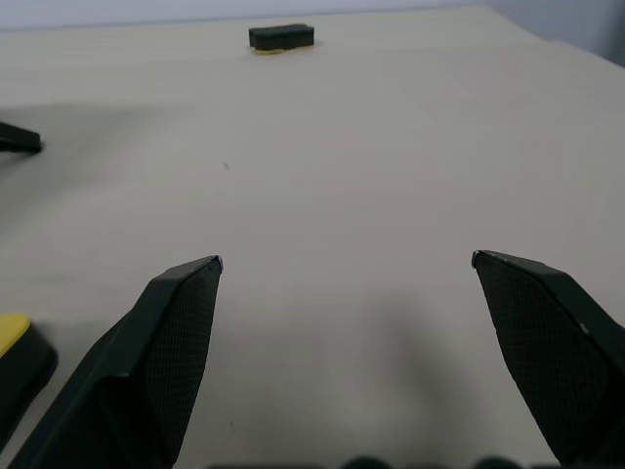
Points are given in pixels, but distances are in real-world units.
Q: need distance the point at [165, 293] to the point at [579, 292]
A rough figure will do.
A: 77 mm
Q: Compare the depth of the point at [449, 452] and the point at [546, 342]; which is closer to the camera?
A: the point at [546, 342]
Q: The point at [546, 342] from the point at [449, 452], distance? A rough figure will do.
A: 53 mm
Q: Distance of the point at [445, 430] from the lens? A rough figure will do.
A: 110 mm
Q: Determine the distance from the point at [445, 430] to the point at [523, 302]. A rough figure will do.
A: 52 mm
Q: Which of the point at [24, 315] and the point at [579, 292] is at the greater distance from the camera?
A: the point at [24, 315]
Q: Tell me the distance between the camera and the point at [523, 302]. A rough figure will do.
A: 80 mm
